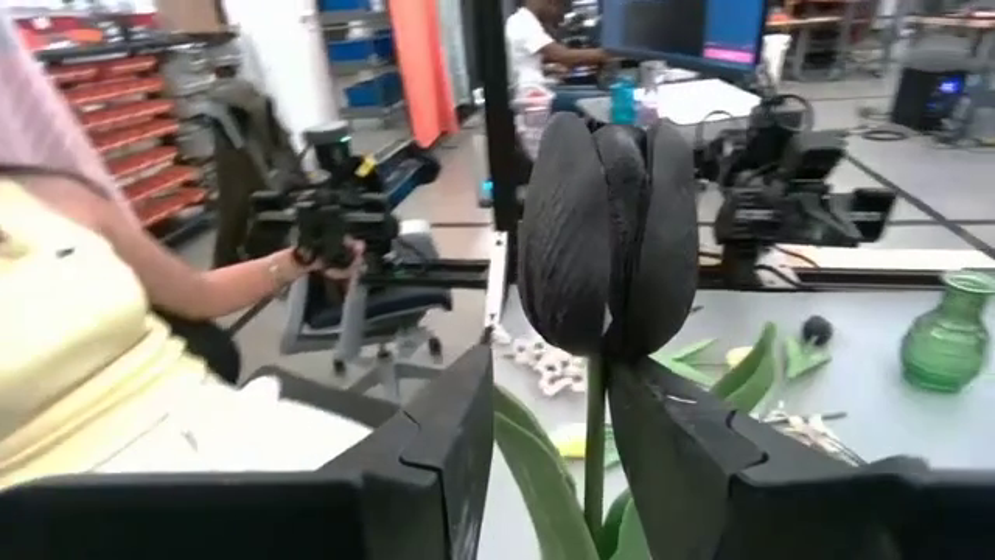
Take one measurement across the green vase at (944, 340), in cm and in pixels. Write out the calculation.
True span: about 13.7 cm
Endpoints: (939, 391), (953, 272)
Apparent span = sqrt((953 - 939)^2 + (391 - 272)^2) = 120 px
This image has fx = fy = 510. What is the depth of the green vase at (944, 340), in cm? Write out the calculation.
Depth = focal length * true span / apparent span = 510 * 13.7 / 120 = 58.2 cm
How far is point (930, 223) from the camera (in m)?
2.976
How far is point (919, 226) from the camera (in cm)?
296.7
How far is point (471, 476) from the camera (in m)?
0.076
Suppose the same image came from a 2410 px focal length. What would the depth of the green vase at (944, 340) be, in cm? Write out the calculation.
Depth = focal length * true span / apparent span = 2410 * 13.7 / 120 = 275.1 cm
